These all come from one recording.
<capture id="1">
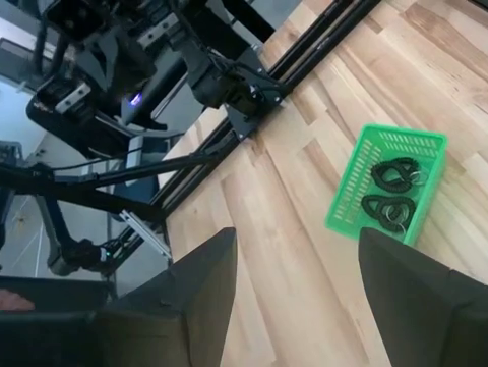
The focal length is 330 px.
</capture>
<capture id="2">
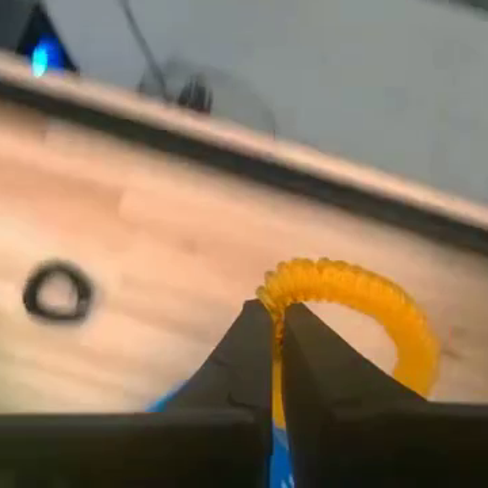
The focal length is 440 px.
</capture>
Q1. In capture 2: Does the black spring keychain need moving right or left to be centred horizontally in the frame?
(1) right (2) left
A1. 1

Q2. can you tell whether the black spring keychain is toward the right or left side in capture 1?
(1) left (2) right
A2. 2

